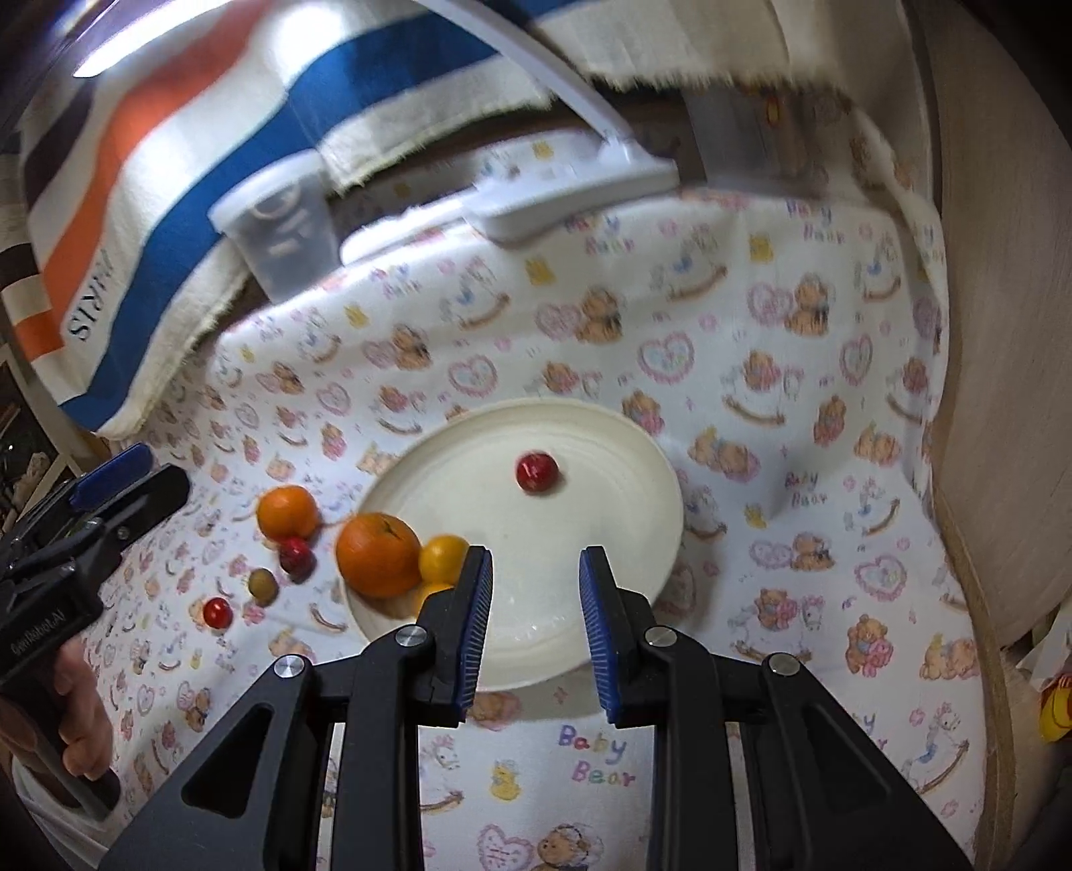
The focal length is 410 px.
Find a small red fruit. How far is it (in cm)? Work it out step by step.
Pixel: (537, 471)
Opposite edges: (528, 452), (546, 494)
Apparent size = √((546 − 528)² + (494 − 452)²) = 46 px
Actual size ≈ 2.7 cm
Depth = focal length × actual size ÷ apparent size = 410 × 2.7 ÷ 46 = 24.1 cm
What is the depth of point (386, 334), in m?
0.26
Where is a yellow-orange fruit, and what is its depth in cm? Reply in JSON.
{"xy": [444, 555], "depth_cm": 19.9}
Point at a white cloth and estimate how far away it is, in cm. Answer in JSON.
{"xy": [771, 376], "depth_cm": 21.3}
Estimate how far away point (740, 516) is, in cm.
23.1
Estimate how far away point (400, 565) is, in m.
0.20
